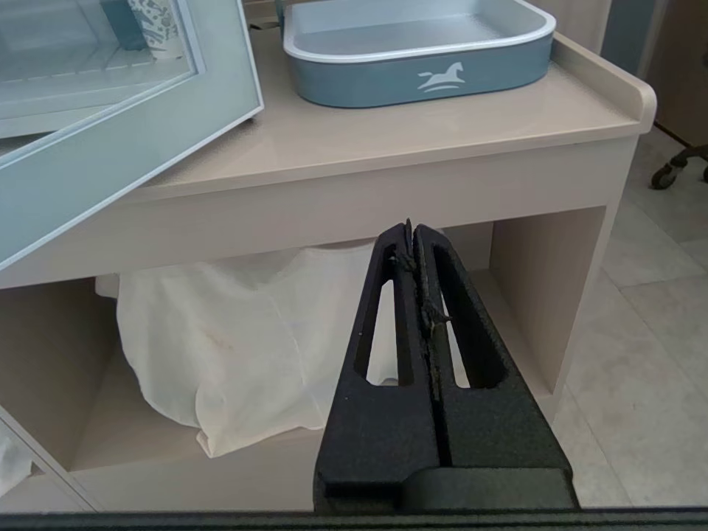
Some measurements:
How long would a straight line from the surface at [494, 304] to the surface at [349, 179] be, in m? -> Looks like 0.560 m.
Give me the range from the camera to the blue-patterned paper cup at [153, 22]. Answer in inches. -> It's roughly 22.1 in from the lens.
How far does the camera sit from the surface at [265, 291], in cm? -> Estimated at 70.2 cm.
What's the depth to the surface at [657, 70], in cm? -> About 213.2 cm from the camera.
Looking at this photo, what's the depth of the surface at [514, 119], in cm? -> Depth: 50.8 cm.
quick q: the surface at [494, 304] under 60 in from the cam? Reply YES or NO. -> YES.
